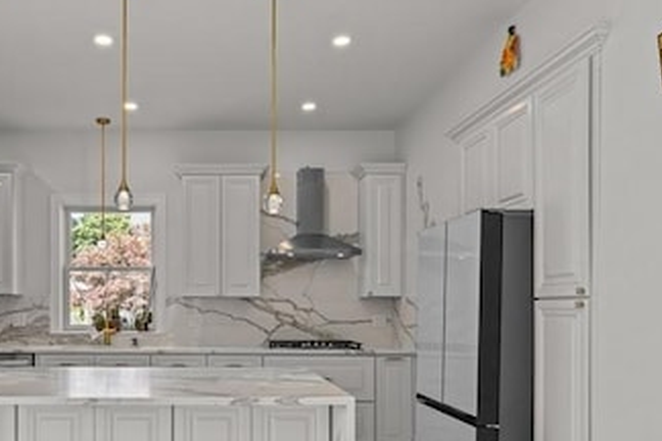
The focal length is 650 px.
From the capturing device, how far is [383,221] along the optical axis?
5462 millimetres

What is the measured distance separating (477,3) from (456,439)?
2198 mm

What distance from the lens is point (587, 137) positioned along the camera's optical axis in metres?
2.93

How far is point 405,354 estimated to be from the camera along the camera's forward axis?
5.05 metres

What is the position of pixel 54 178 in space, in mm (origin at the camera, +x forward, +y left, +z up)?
(5247, 2346, 364)

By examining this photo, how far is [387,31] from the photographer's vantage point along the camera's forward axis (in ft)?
12.4

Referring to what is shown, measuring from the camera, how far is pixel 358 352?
16.4 ft

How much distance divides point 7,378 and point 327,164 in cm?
361

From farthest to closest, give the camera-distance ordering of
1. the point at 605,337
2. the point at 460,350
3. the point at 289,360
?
the point at 289,360 → the point at 460,350 → the point at 605,337

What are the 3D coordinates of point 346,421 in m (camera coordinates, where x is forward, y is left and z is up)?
(2.39, -0.05, -0.75)

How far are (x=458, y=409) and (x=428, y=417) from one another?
0.46m

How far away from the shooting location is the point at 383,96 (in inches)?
193

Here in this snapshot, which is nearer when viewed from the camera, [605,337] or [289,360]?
[605,337]

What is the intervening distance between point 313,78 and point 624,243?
235cm

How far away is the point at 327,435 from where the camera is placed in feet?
8.43

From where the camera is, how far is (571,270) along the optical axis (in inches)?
118

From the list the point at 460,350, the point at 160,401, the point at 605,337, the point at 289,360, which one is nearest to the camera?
the point at 160,401

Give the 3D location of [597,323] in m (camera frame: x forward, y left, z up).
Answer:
(2.81, -1.05, -0.43)

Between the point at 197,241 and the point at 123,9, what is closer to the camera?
the point at 123,9

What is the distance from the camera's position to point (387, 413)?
4.99 meters

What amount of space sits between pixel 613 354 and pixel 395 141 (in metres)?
3.40

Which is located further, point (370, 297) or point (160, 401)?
point (370, 297)

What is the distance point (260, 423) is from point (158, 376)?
61 cm
